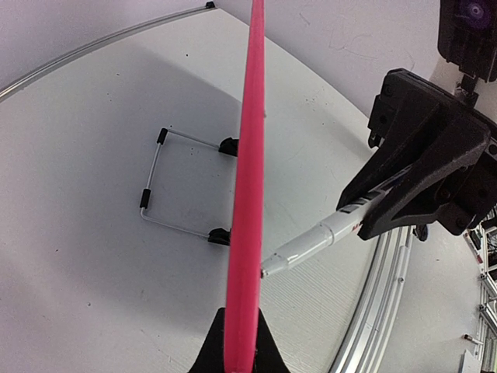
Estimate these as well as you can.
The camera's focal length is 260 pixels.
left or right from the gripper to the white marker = right
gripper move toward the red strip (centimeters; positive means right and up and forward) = 0.0, 5.6, -2.2
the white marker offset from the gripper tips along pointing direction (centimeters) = 1.5
